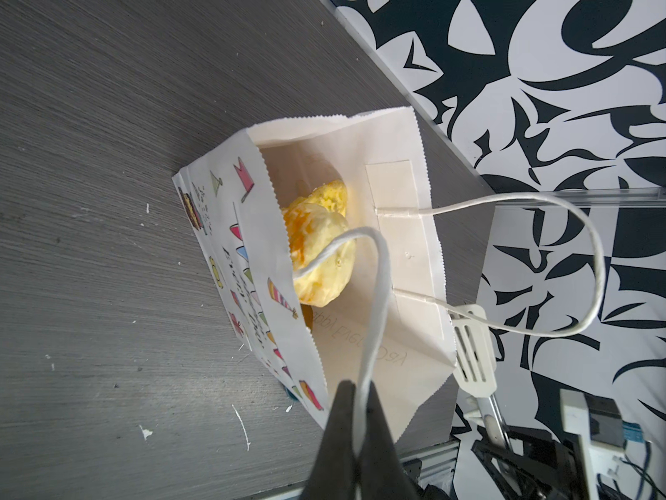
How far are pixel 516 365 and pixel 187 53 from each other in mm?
981

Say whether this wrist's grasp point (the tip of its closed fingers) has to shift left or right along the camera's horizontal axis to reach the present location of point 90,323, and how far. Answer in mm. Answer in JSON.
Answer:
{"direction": "left", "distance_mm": 254}

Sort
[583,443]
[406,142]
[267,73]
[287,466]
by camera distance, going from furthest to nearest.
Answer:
1. [287,466]
2. [267,73]
3. [583,443]
4. [406,142]

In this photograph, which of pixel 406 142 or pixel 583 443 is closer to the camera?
pixel 406 142

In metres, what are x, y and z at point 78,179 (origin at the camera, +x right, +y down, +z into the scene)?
(-0.249, -0.065, 0.290)

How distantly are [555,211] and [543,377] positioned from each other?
442mm

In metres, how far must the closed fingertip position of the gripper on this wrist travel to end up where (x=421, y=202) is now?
0.153

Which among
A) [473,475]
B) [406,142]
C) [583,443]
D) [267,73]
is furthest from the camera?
[473,475]

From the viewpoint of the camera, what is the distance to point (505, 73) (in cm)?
48.5

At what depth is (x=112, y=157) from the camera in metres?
0.304

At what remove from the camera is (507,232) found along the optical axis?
2.857 feet

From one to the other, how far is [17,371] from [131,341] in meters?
0.083

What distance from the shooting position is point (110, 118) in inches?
11.78

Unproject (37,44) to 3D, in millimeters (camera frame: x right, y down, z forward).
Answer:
(-266, -173, 265)

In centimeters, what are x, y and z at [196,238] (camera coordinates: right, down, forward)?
(-16.8, -1.4, 35.9)

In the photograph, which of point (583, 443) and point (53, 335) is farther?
point (53, 335)

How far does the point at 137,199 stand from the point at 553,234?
38.42 inches

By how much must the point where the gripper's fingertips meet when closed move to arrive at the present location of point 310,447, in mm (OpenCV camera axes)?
(-43, 271, 403)

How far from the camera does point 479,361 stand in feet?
0.976

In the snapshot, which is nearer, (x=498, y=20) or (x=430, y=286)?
(x=430, y=286)

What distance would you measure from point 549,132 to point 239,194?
27.71 inches

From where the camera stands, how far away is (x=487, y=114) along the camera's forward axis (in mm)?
588

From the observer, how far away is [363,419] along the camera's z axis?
0.075 meters

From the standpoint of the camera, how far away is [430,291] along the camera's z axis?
0.721 feet

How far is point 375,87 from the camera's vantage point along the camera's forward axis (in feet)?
1.722

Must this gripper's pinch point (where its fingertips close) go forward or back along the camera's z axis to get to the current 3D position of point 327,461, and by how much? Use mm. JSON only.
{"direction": "back", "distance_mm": 31}

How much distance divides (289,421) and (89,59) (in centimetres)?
50.2
